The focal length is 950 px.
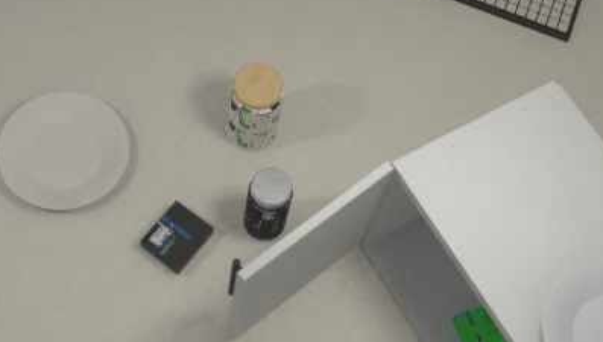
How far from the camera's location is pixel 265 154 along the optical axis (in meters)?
1.547

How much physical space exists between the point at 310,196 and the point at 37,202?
42.7 centimetres

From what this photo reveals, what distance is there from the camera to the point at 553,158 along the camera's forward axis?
50.09 inches

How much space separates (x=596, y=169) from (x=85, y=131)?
77.7cm

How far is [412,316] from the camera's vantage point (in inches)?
56.72

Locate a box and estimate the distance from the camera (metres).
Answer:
[176,237], 1.438 metres

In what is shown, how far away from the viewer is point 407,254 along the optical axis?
1483 millimetres

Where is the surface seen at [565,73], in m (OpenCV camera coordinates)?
(0.454, -0.167, 1.679)

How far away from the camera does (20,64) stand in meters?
1.566

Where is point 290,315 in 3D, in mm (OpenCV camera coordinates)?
(-17, 218, 1436)

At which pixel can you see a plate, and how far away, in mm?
(63, 151), 1503 mm

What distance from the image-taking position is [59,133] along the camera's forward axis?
151.6cm

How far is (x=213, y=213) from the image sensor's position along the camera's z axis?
1.492m

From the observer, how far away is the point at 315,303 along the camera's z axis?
1449mm
